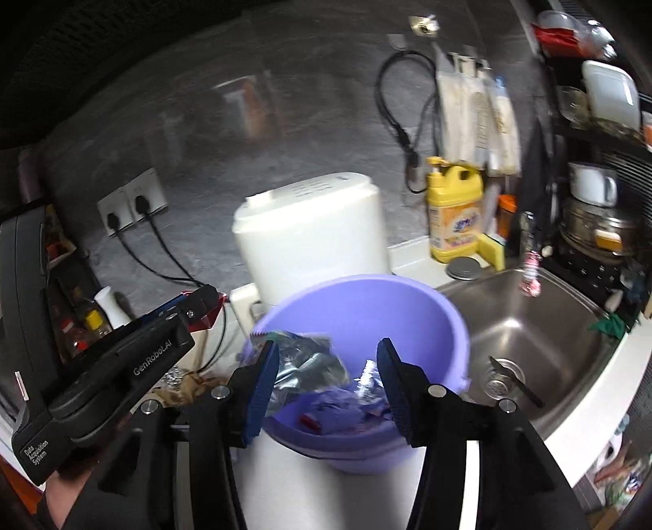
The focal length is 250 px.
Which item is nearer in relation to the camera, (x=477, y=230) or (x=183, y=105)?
(x=183, y=105)

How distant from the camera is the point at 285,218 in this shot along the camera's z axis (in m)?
0.27

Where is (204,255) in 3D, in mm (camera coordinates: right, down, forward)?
(-258, -51, 487)

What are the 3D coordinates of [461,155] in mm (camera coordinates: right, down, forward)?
(286, -261, 425)

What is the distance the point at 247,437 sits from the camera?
63 mm

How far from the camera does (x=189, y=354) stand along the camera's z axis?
44.3 cm

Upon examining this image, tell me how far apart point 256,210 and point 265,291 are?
105 mm

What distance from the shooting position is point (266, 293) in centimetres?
32.4

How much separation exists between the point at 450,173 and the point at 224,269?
1.738ft

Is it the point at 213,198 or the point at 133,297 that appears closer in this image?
the point at 213,198

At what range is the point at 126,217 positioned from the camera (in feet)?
1.29

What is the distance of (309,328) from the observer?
283 millimetres

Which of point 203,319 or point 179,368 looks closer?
point 203,319

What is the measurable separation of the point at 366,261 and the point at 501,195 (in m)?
0.52

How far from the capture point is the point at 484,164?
43.5 cm

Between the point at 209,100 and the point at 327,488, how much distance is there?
2.082 ft

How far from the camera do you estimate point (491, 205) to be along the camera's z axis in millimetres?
517

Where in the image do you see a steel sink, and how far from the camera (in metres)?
(526, 322), 0.467 metres
